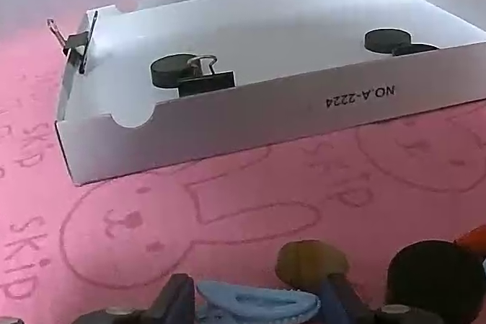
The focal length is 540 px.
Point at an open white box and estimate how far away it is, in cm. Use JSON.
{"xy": [336, 117], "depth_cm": 27.1}
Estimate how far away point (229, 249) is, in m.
0.21
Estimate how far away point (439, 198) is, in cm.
22.1
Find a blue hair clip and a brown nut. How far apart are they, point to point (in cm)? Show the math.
Blue hair clip: at (257, 307), depth ~ 16.2 cm
Brown nut: at (311, 262), depth ~ 17.7 cm
Gap in the image plane ~ 2.1 cm
Depth gap = 17.7 - 16.2 = 1.5 cm
Distance = sqrt(gap in the image plane**2 + depth gap**2) = sqrt(2.1**2 + 1.5**2) = 2.6 cm
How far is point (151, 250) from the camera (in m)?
0.21
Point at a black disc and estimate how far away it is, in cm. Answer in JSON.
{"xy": [437, 280], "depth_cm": 16.7}
